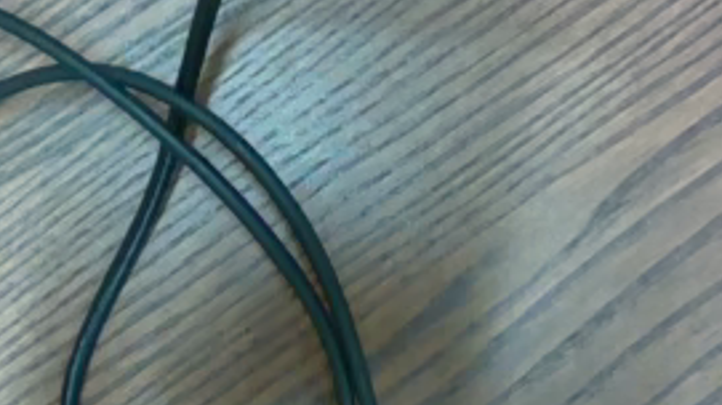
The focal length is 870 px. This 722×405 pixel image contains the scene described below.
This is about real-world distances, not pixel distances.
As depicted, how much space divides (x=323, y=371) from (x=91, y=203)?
70 millimetres

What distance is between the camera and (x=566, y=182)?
213mm

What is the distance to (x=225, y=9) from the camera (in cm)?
21.0

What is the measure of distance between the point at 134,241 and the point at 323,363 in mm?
54

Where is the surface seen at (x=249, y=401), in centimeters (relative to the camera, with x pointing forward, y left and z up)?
(20.6, 2.7, -4.8)

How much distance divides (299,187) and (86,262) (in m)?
0.06

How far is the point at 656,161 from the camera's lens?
215 mm

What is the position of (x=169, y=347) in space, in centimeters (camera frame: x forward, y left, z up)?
(20.5, 4.7, -3.5)

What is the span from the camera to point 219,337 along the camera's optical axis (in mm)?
206

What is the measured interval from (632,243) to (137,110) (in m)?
0.12

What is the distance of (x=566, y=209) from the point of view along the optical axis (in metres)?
0.21

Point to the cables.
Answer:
(155,323)

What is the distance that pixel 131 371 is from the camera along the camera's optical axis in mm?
204

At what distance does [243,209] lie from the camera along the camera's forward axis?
0.661 feet

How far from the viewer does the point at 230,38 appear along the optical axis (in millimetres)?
210
